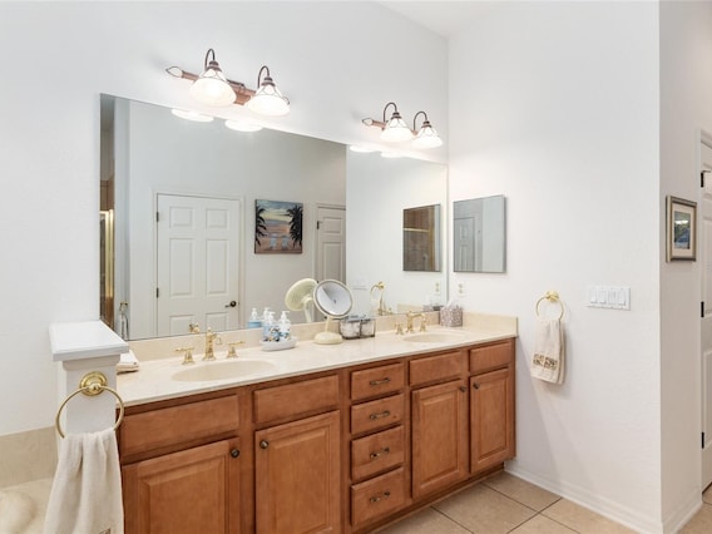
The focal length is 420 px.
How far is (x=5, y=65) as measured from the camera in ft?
5.27

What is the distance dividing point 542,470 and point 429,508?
0.77 m

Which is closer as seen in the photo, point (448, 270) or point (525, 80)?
point (525, 80)

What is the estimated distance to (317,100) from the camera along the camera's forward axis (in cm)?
249

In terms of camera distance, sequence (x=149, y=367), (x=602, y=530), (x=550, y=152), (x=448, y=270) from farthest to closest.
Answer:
(x=448, y=270)
(x=550, y=152)
(x=602, y=530)
(x=149, y=367)

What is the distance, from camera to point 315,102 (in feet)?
8.13

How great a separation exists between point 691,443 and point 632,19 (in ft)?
7.55

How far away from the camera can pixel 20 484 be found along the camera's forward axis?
1.55 m

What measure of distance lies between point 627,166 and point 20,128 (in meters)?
2.81

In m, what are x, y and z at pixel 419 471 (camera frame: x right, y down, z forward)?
(0.33, 1.08, 2.19)

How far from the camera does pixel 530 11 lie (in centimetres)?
264

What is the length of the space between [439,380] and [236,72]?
6.49 ft

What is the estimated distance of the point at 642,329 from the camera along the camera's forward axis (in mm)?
2140

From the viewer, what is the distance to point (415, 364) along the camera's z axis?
219 cm

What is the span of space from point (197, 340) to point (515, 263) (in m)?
1.98

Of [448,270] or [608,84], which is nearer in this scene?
[608,84]

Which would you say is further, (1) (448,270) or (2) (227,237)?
(1) (448,270)

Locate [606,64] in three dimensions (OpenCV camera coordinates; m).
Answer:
(1.36, -1.10, 2.29)

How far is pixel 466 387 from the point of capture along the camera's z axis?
96.1 inches

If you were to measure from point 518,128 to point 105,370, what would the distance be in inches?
103

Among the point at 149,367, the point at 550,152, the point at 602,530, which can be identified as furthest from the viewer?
the point at 550,152

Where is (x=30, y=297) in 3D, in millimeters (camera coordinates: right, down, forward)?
(-1308, 123, 1651)

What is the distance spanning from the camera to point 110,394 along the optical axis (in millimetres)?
1219
